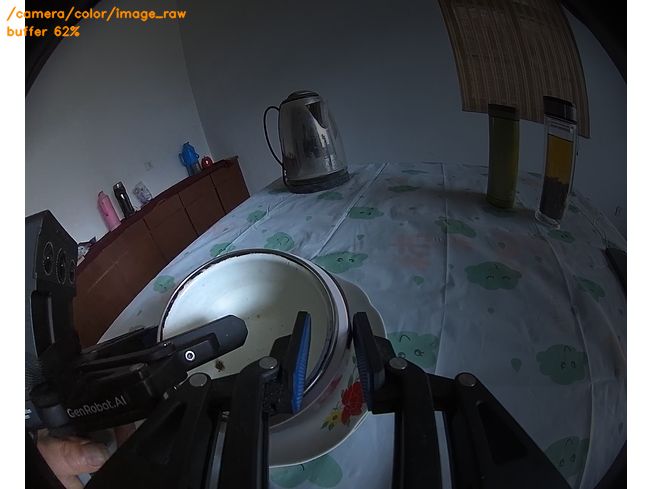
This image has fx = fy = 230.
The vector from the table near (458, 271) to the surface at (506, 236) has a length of 120 mm.
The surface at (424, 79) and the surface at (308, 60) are 872 mm apart.
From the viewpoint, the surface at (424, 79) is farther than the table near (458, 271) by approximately 872 mm.
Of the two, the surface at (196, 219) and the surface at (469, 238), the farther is the surface at (196, 219).
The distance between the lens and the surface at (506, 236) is 255 mm.
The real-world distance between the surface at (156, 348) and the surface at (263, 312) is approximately 95 mm.
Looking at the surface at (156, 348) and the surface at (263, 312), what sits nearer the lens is the surface at (156, 348).
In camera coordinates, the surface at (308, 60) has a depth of 1273 mm.
